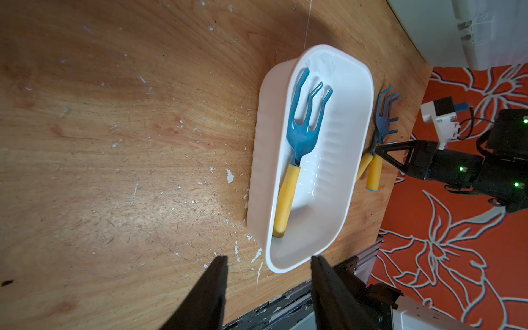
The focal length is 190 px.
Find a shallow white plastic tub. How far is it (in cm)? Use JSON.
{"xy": [330, 165], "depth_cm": 30.4}
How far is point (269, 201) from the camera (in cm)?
18.8
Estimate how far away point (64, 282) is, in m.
0.153
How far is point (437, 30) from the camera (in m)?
0.346
